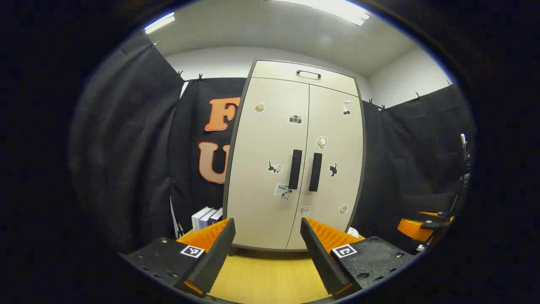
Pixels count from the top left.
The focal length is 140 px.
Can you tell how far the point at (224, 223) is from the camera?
5.0 in

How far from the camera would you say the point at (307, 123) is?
19.2 in

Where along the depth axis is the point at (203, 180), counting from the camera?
35.8 in

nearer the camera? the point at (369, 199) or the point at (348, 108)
the point at (348, 108)

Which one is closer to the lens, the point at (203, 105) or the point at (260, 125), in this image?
the point at (260, 125)

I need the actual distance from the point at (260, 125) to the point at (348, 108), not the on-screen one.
15.4 in

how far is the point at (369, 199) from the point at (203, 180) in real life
56.7 in

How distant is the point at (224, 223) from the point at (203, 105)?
42.2 in

